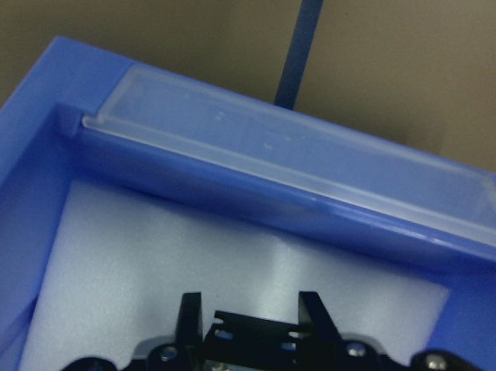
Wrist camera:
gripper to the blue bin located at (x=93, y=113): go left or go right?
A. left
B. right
A. left
